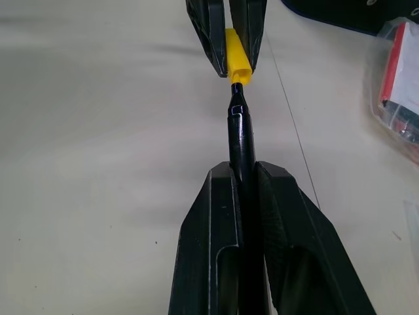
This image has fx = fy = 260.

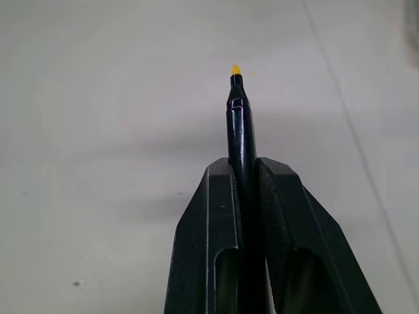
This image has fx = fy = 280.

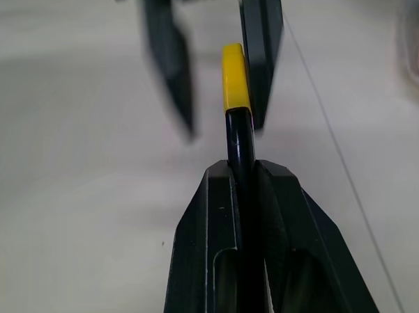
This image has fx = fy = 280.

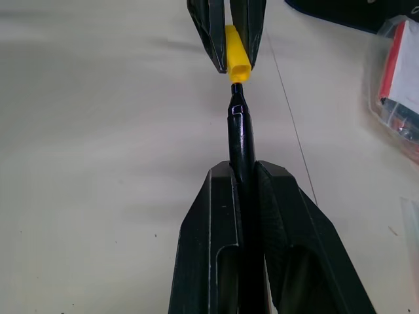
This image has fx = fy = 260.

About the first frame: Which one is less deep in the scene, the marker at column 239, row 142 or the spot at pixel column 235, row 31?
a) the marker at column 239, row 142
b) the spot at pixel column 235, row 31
a) the marker at column 239, row 142

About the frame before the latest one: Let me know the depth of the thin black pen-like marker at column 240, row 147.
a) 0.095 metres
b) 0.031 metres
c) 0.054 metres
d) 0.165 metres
a) 0.095 metres

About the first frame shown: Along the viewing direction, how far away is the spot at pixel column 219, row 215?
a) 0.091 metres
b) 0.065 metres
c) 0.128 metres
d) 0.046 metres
b) 0.065 metres

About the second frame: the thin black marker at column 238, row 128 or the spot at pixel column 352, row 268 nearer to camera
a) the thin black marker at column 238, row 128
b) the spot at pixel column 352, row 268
b) the spot at pixel column 352, row 268

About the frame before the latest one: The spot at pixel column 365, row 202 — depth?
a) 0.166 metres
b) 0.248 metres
b) 0.248 metres

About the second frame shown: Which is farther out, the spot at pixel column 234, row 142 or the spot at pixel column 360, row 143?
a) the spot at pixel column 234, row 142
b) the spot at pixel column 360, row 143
b) the spot at pixel column 360, row 143

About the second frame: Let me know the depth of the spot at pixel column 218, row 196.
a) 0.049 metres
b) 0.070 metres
b) 0.070 metres

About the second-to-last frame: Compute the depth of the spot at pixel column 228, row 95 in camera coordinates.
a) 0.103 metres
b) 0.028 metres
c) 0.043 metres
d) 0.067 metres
a) 0.103 metres

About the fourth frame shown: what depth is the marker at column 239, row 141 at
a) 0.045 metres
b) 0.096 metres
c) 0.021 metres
b) 0.096 metres

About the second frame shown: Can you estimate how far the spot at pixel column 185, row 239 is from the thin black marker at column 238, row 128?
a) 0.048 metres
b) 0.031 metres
a) 0.048 metres

